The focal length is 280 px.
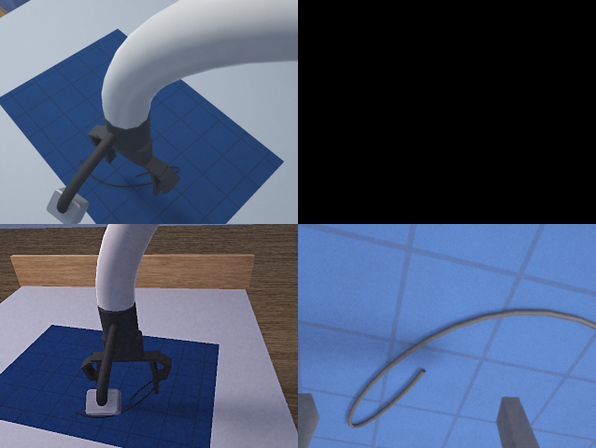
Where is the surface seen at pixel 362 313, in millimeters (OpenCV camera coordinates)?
(-45, -12, 143)

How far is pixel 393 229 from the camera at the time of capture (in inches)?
4.67

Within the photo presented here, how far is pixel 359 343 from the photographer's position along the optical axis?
0.506 feet

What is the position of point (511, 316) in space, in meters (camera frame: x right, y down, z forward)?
(0.034, -0.010, 0.145)

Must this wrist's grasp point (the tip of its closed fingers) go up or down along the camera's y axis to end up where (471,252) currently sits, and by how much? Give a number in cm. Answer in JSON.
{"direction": "up", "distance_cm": 7.2}

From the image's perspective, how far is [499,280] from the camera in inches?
5.25

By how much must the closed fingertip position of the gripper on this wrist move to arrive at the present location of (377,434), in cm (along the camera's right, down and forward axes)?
(-3.4, 4.0, 7.5)

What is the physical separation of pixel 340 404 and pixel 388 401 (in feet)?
0.11

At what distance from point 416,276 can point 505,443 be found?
0.09 m

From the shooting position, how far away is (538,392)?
179 millimetres

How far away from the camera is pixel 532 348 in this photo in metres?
0.16

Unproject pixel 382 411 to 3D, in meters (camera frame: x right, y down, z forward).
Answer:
(-0.044, 0.051, 0.185)

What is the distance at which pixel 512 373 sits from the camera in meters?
0.17

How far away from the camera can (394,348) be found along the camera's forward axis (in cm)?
15.7

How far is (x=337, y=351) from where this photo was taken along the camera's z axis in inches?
6.20

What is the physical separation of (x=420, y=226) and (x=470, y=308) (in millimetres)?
47

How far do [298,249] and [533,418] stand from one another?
0.17m

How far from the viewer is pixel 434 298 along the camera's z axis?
0.454ft

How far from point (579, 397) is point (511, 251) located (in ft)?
0.36

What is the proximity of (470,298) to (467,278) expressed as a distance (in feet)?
0.04

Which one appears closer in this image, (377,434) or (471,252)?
(471,252)
